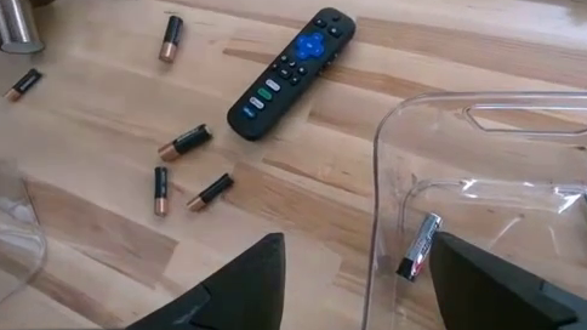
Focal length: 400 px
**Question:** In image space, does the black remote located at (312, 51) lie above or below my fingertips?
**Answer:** Above

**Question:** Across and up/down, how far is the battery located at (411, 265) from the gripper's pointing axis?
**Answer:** Right 50 millimetres; down 97 millimetres

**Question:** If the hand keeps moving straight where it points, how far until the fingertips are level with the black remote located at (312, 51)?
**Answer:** About 262 millimetres

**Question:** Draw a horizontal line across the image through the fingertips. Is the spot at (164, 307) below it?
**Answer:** Yes

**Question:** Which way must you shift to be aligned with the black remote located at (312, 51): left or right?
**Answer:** Left

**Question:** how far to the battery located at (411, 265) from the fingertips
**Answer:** About 181 millimetres

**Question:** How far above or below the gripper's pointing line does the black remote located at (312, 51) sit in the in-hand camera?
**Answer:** Up 41 millimetres

